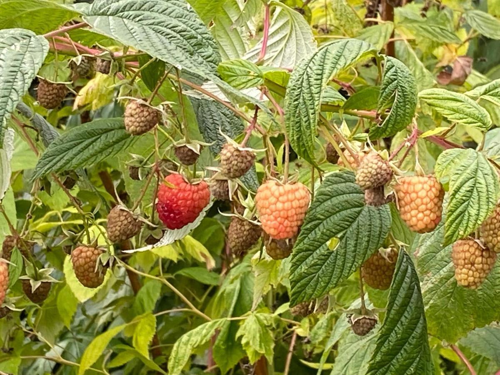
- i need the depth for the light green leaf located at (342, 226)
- 0.430 meters
